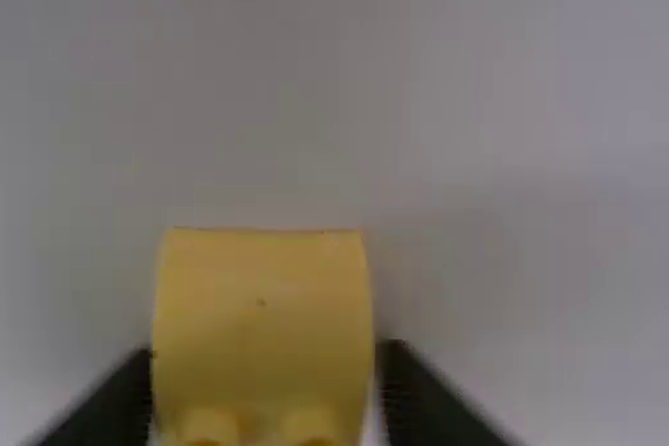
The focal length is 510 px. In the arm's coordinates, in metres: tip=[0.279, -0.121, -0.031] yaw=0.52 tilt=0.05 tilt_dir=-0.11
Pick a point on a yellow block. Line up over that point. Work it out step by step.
Yellow block: at (264, 322)
Going straight down, the gripper lands at: (269, 372)
Gap right in the picture ≈ -0.001 m
Gap up in the picture ≈ 0.024 m
Picture right, in the arm's axes = (cos(yaw), sin(yaw)) = (cos(0.52), sin(0.52)) = (0.868, 0.497)
Picture up, in the arm's axes = (-sin(yaw), cos(yaw)) = (-0.497, 0.868)
Move = gap right * picture right + gap up * picture up = -0.001 * (0.868, 0.497) + 0.024 * (-0.497, 0.868) = (-0.013, 0.020) m
New position = tip + move = (0.279, -0.121) + (-0.013, 0.020) = (0.266, -0.101) m
Length of the move = sqrt((-0.013)^2 + 0.020^2) = 0.024 m
Lined up already (within 0.02 m)? 0.024 >= 0.02, so no
